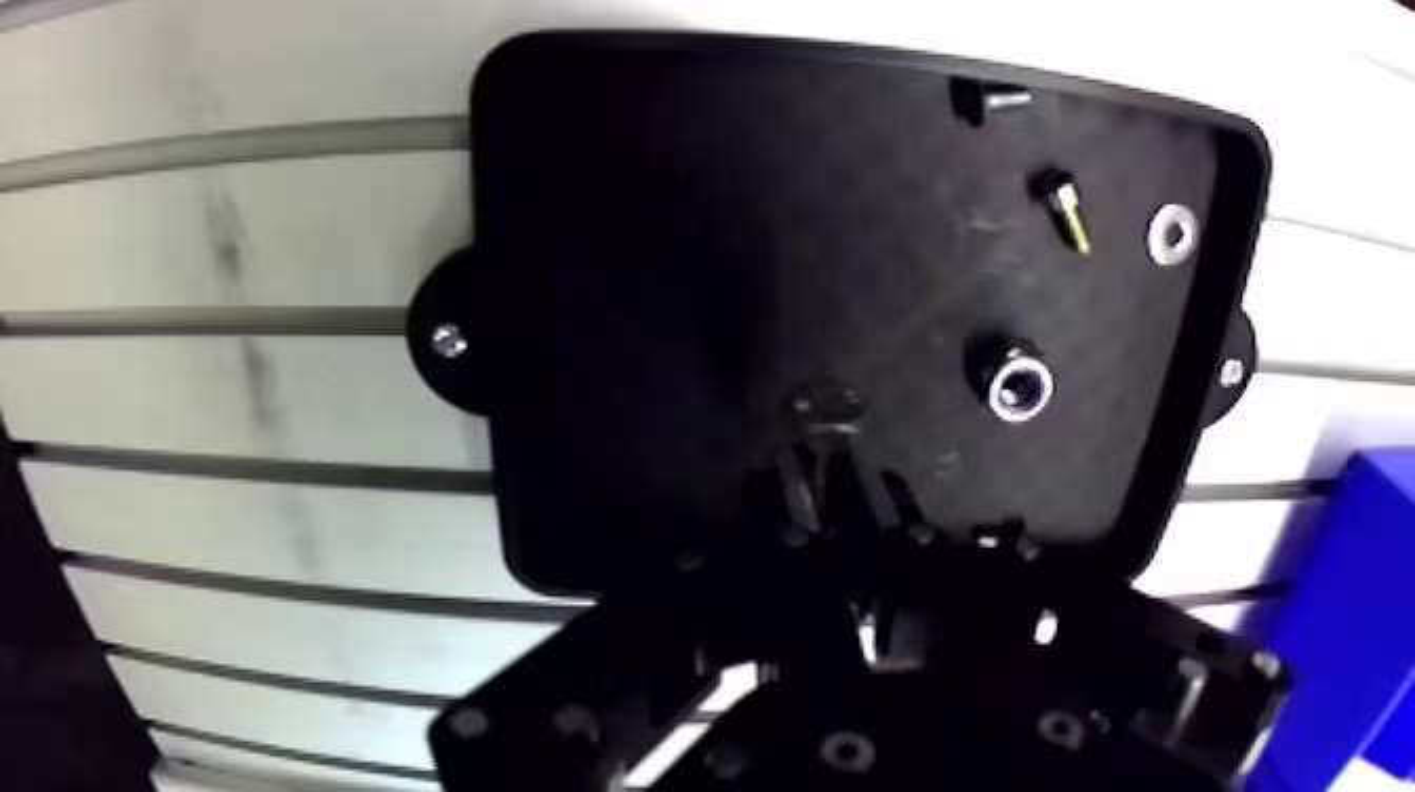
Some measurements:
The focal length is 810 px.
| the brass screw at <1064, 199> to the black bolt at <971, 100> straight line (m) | 0.034 |
